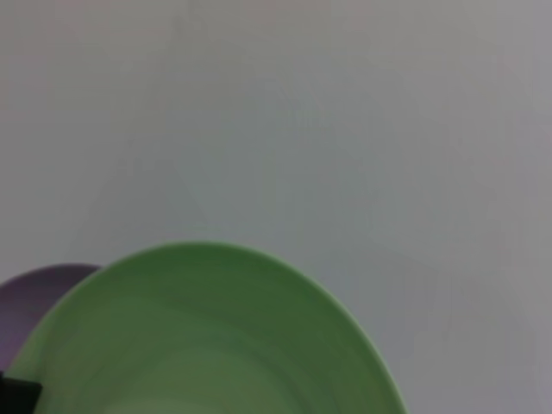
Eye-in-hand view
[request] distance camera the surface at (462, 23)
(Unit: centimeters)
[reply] around 59.2 centimeters
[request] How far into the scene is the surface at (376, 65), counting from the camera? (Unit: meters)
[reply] around 0.590 meters
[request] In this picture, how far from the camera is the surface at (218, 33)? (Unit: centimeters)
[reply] around 61.5 centimeters
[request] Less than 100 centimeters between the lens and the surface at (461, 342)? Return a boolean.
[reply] true
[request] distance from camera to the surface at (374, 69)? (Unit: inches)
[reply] around 23.2 inches
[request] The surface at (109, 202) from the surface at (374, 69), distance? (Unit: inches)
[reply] around 13.0 inches
